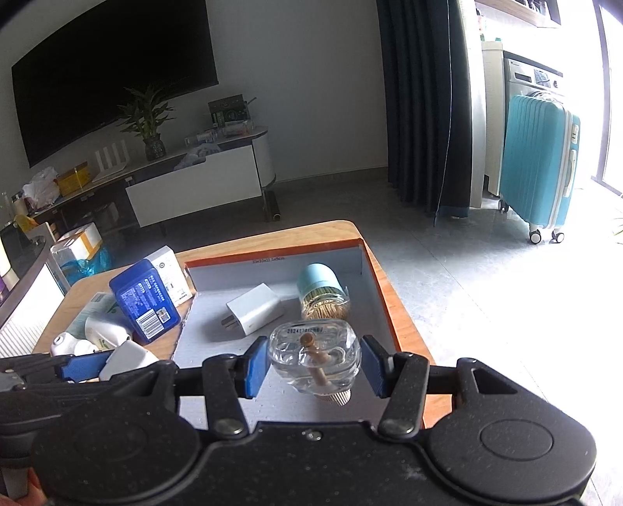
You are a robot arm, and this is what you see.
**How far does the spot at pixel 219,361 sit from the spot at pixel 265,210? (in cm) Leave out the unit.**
132.1

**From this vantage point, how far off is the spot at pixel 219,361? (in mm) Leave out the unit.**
93

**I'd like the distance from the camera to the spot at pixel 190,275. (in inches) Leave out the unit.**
13.9

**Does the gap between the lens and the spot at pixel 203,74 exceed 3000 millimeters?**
nope

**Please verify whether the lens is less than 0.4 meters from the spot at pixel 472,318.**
nope

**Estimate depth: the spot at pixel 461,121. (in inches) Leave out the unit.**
36.0

